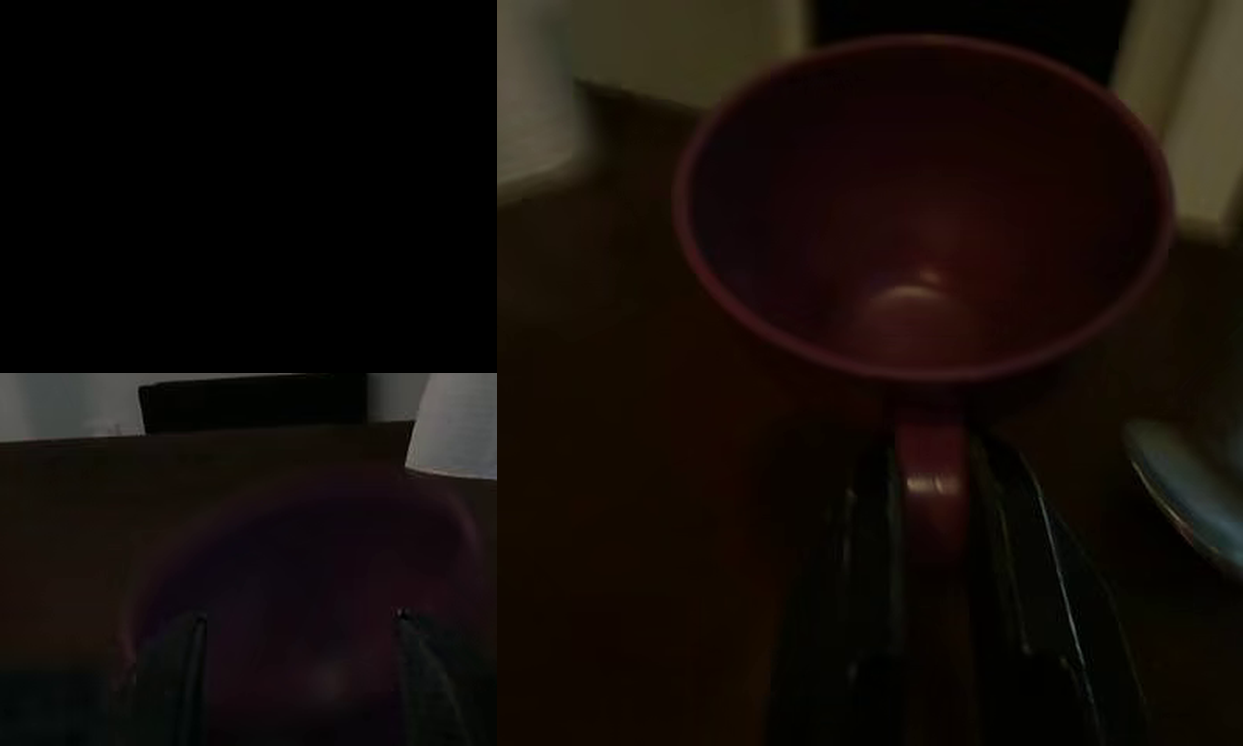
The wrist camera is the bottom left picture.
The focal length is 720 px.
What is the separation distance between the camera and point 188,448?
574 mm

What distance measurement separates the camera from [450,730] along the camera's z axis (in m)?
0.081

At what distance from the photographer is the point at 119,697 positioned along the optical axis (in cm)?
8.3

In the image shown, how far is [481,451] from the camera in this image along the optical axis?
45.8 cm

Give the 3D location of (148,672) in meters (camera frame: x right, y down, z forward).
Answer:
(-0.012, 0.013, 0.085)

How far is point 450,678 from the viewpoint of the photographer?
0.086 metres

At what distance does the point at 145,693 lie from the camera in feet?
0.264

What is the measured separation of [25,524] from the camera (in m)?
0.482

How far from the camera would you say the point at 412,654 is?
9.9cm

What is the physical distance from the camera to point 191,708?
0.082 m
